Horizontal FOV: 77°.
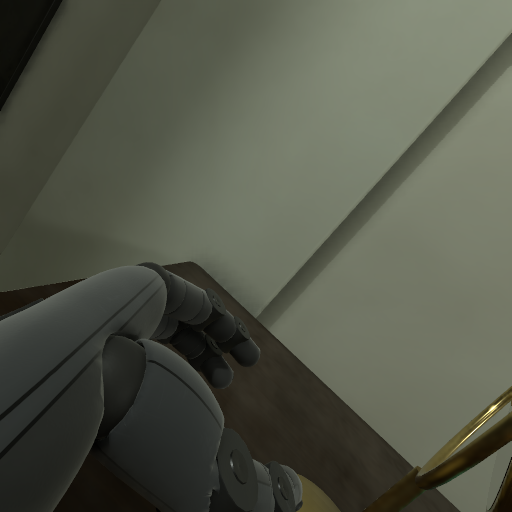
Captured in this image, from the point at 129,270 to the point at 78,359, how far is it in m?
0.05

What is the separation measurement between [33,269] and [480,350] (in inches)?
31.74

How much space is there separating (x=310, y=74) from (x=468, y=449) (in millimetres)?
501

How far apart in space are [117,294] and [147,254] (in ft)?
1.65

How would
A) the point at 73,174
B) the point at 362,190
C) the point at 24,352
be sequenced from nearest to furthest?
1. the point at 24,352
2. the point at 362,190
3. the point at 73,174

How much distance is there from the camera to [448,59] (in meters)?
0.44

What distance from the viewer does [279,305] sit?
22.30 inches

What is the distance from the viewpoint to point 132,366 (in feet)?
0.26

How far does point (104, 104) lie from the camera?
578 millimetres

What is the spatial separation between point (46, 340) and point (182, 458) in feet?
0.14

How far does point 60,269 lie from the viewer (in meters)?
0.62

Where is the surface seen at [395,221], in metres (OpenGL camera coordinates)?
(0.222, 0.055, -0.512)

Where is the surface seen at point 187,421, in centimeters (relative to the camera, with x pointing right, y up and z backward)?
(-1.7, -4.2, -8.2)

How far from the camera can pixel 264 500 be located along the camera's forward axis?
10.5cm

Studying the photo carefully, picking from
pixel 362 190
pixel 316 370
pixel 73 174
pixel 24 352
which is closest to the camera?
pixel 24 352

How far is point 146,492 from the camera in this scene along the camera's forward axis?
0.08 metres

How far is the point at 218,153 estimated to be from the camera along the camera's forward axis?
0.53 meters

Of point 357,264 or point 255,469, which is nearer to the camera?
point 255,469

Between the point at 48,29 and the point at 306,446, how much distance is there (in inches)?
34.09

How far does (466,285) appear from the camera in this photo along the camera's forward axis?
493 millimetres

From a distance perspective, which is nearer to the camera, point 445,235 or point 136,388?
point 136,388

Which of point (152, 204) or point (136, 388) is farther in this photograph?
point (152, 204)

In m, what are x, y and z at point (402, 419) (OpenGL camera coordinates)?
(0.240, -0.267, -0.527)
